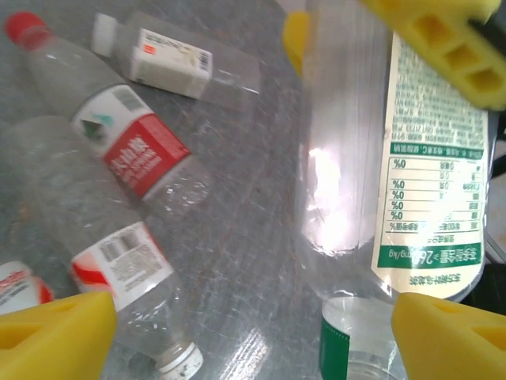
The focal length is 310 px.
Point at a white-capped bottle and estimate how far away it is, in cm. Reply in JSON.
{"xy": [166, 57], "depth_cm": 33.6}
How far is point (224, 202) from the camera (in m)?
0.358
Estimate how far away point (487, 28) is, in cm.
7.8
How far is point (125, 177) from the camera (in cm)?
27.7
